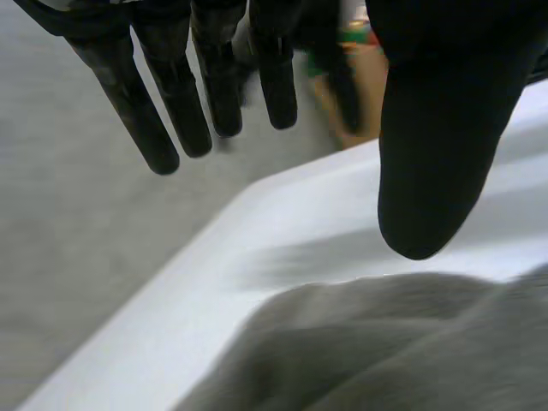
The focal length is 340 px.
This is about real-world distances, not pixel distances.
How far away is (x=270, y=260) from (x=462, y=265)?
0.254 meters

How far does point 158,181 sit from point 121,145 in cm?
11.2

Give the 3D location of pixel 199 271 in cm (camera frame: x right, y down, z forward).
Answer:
(-13.0, 10.9, 58.2)

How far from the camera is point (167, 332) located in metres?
0.455

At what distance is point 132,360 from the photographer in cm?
44.0

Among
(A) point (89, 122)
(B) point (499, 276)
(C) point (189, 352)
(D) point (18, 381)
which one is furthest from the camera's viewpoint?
(A) point (89, 122)

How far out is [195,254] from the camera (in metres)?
0.677

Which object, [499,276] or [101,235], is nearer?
[499,276]

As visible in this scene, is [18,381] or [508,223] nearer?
[508,223]

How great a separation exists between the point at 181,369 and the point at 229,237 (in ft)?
1.013

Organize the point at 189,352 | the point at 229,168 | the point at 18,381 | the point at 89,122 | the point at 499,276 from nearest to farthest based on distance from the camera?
the point at 499,276 → the point at 189,352 → the point at 18,381 → the point at 89,122 → the point at 229,168

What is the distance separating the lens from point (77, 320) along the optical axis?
61.0 cm

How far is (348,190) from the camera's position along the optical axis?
53.5 cm

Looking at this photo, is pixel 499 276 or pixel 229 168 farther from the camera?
pixel 229 168

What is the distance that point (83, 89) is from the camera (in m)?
0.697

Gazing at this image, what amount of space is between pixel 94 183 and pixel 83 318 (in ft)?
0.863

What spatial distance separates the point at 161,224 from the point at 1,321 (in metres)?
0.331

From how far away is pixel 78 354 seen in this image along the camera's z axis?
56.2 centimetres

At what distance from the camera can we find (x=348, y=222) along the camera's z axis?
0.444m

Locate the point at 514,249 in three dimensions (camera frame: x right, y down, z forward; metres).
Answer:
(0.190, 0.033, 0.265)

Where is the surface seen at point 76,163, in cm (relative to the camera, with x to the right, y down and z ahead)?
(-39.3, -9.0, 66.2)

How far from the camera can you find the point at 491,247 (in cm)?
27.8

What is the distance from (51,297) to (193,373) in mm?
392
